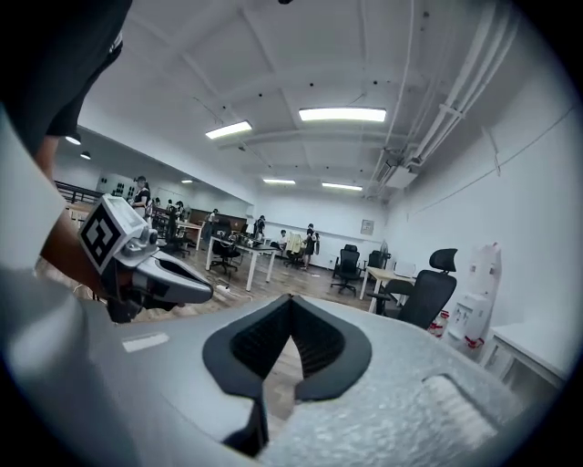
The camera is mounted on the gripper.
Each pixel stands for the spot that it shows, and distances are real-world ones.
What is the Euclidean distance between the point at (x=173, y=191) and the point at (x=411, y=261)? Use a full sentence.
The segment joining the point at (x=173, y=191) and the point at (x=411, y=261) has a length of 28.3 feet.
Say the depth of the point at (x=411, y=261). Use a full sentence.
The picture puts the point at (x=411, y=261) at a depth of 7.5 feet.
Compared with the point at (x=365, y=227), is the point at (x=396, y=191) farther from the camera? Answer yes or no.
no
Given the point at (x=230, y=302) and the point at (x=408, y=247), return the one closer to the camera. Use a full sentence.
Between the point at (x=230, y=302) and the point at (x=408, y=247), the one that comes first in depth is the point at (x=230, y=302).
